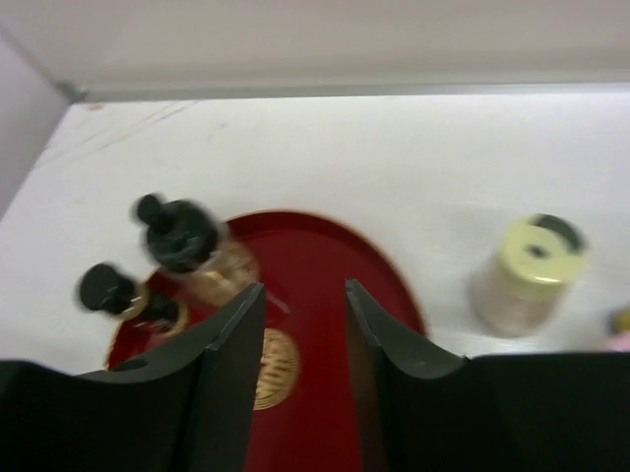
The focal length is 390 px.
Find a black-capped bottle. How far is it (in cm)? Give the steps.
Pixel: (193, 246)
Edges: (170, 276), (215, 218)
Apparent span = sqrt((215 - 170)^2 + (276 - 218)^2) = 73 px
Physical span ≈ 6.2 cm
Distance = focal length * physical span / apparent span = 390 * 6.2 / 73 = 33.1 cm
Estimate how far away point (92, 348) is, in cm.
40.6
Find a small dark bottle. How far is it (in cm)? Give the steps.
Pixel: (105, 290)
Edges: (124, 321), (143, 283)
Apparent span = sqrt((143 - 124)^2 + (321 - 283)^2) = 42 px
Physical span ≈ 3.5 cm
Distance = focal length * physical span / apparent span = 390 * 3.5 / 42 = 32.5 cm
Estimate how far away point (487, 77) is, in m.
0.441
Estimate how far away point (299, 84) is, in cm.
51.2
